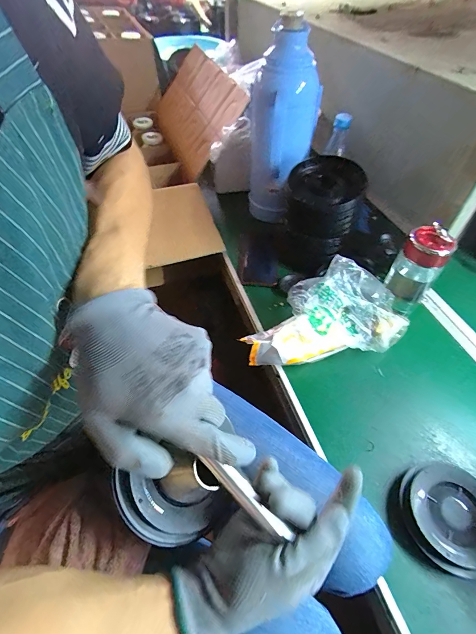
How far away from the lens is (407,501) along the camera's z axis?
41.9cm

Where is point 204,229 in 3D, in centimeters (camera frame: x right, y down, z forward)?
(-7.5, -19.7, 73.0)

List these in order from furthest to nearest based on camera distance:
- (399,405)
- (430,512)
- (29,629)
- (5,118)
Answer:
(399,405)
(430,512)
(29,629)
(5,118)

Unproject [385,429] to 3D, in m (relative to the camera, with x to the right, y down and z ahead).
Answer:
(0.223, 0.170, 0.492)

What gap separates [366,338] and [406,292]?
226 millimetres

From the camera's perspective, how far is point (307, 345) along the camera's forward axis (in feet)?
1.74

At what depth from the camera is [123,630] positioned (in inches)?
8.91

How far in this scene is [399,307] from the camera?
2.026 feet

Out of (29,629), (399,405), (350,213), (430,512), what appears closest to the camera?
(29,629)

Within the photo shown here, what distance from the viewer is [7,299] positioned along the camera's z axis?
0.20m

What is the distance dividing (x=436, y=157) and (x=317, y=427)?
1.916 ft

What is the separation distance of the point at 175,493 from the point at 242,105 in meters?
0.76

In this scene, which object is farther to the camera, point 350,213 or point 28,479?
point 350,213

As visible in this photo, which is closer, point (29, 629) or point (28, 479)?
point (29, 629)

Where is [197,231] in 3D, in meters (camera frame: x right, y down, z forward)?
(-0.092, -0.193, 0.732)

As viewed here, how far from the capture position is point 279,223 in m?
0.75

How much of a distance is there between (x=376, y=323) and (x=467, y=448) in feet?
0.72

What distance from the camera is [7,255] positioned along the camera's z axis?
0.19 m

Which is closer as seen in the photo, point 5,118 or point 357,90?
point 5,118

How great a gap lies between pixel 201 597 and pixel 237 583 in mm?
29

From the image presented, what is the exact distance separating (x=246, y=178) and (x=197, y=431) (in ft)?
2.29

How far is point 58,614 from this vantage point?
0.22 metres

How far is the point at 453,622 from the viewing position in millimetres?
368
